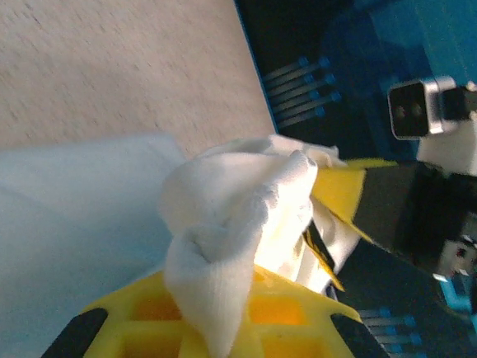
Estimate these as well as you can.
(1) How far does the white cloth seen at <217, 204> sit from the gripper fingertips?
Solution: About 0.022 m straight-line.
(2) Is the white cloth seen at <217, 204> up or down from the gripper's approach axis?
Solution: It's up.
